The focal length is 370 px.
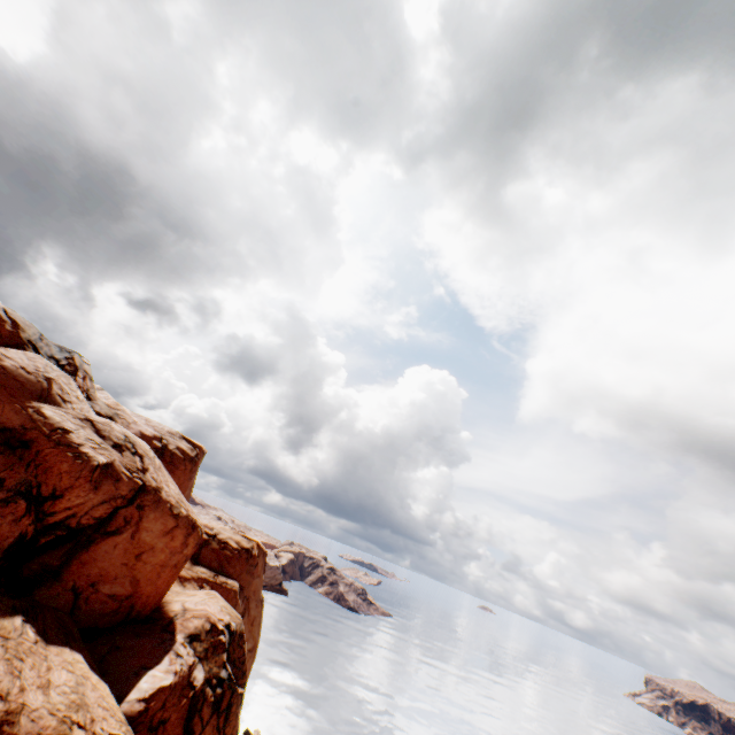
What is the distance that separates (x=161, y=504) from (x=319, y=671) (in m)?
62.2

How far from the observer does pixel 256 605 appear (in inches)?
2015

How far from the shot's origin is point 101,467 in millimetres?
25219

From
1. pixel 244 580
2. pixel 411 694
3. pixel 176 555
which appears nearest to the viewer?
pixel 176 555

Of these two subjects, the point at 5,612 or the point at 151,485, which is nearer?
the point at 5,612

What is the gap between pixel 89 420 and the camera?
27.8 m

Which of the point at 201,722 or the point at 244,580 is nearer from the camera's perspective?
the point at 201,722

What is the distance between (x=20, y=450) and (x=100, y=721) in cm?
1533

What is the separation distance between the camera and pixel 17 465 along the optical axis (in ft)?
71.6

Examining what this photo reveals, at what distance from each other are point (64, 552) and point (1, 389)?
37.4 ft

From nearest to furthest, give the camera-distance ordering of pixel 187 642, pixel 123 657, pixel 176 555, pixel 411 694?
1. pixel 123 657
2. pixel 187 642
3. pixel 176 555
4. pixel 411 694

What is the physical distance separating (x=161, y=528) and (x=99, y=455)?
26.6 feet

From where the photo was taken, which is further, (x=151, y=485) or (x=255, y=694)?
(x=255, y=694)

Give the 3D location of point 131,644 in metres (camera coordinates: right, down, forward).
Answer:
(-16.19, 19.02, 25.20)

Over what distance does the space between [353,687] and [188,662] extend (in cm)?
5898

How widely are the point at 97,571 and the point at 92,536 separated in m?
2.46

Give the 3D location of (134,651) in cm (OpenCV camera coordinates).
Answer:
(-1567, 1915, 2477)

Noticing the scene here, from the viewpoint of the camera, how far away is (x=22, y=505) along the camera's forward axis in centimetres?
2152

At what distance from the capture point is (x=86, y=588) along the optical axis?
2516 centimetres

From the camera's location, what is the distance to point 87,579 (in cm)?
2523

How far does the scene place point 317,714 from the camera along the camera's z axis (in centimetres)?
5459

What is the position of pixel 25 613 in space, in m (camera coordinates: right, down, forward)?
(-16.84, 12.14, 18.11)

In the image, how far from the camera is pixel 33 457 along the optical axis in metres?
22.7
